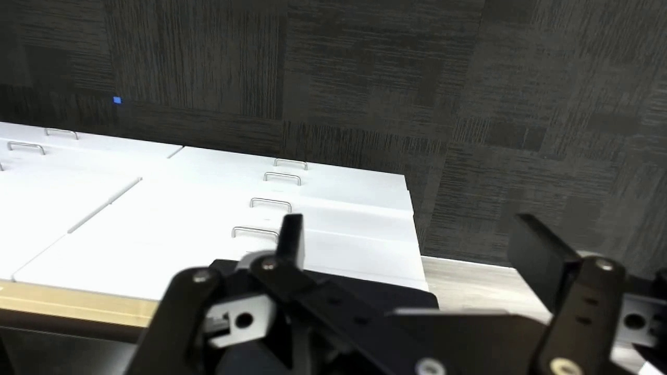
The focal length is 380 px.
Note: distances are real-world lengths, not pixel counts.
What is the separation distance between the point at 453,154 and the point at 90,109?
1.375 metres

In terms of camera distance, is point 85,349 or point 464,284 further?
point 464,284

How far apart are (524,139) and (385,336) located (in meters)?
1.459

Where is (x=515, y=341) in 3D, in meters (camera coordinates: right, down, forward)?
(0.041, 0.035, 0.087)

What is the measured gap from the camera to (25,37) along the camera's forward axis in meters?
1.354

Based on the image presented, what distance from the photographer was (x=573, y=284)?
0.100m

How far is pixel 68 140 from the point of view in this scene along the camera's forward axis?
1302mm

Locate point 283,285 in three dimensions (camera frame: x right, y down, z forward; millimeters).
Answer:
(-14, 26, 105)

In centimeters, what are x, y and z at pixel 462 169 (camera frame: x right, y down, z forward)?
(47.2, -7.3, 142.7)

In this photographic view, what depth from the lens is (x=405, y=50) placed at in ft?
4.153

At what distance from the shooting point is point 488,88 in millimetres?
1298

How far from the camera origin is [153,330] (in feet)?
0.284

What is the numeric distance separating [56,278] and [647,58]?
1.698 m

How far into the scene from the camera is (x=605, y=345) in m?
0.076

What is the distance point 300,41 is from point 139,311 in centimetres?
96.6

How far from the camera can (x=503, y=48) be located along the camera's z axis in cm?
123.9

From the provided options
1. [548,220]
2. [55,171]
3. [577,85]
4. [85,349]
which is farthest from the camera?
[548,220]

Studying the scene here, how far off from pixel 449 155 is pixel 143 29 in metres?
1.162

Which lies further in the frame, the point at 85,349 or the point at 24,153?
the point at 24,153

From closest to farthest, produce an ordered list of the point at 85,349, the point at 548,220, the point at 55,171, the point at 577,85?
1. the point at 85,349
2. the point at 55,171
3. the point at 577,85
4. the point at 548,220

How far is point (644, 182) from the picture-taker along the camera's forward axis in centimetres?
139.6

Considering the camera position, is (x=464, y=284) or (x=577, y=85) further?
(x=464, y=284)

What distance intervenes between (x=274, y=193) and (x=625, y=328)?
3.331ft
